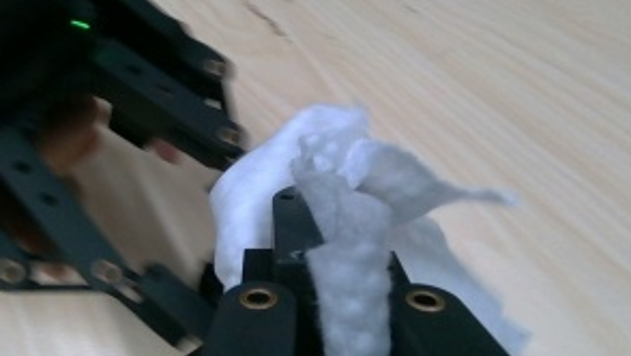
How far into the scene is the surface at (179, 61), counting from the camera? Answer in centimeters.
13.8 cm

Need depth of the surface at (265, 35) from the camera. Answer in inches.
11.1 in

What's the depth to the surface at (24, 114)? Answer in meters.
0.114 m

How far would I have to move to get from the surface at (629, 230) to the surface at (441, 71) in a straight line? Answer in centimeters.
11.6 cm

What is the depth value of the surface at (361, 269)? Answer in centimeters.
7.3 cm

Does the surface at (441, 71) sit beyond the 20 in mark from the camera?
no

